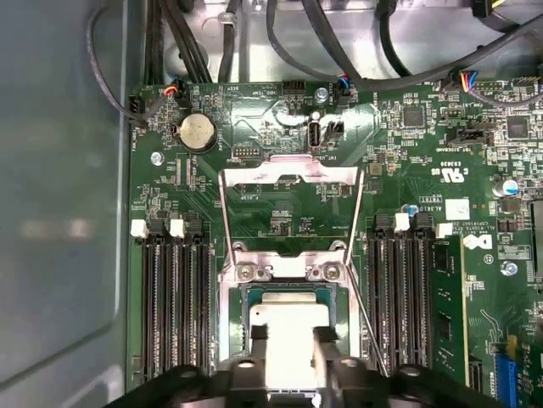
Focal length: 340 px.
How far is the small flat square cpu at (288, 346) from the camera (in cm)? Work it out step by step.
Actual size: about 5.1 cm
Edge pixels: (288, 291), (288, 389)
Size in pixels = 389 - 291 = 98 px
Distance from the camera = focal length * actual size / size in pixels = 340 * 5.1 / 98 = 17.7 cm
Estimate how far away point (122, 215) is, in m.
0.186
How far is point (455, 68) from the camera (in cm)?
18.1
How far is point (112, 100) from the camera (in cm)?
16.4
